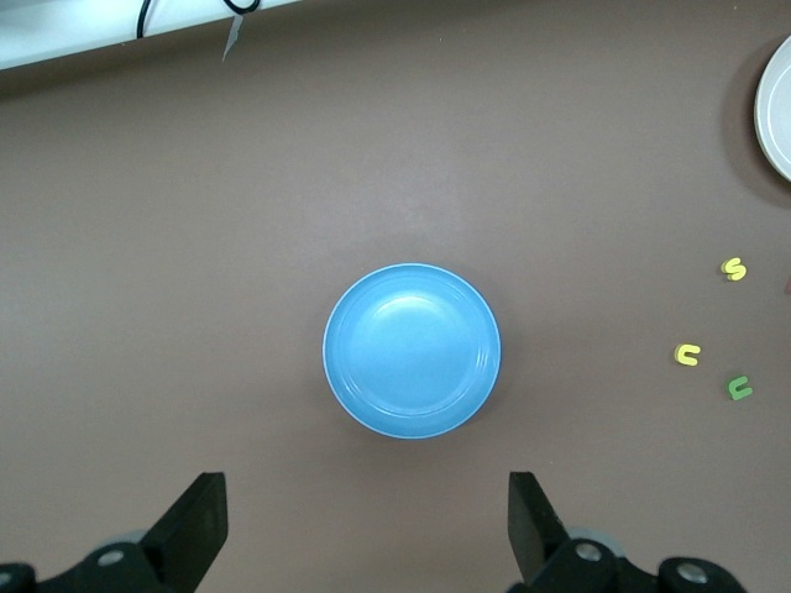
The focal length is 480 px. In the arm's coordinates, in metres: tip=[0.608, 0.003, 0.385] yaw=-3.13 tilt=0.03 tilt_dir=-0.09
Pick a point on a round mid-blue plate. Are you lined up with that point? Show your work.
Round mid-blue plate: at (410, 334)
Spot straight below the gripper: (401, 327)
Offset right in the image ≈ 0.011 m
Offset up in the image ≈ -0.007 m
Image right, in the arm's axes = (cos(yaw), sin(yaw)) = (cos(-3.13), sin(-3.13)) = (-1.000, -0.012)
Image up, in the arm's axes = (-sin(yaw), cos(yaw)) = (0.012, -1.000)
Move = offset right × image right + offset up × image up = 0.011 × (-1.000, -0.012) + (-0.007) × (0.012, -1.000) = (-0.011, 0.007) m
New position = tip + move = (0.608, 0.003) + (-0.011, 0.007) = (0.597, 0.010) m
Length of the move = √((-0.011)² + 0.007²) = 0.013 m
Lined up (within 0.02 m)? 0.013 < 0.02, so yes
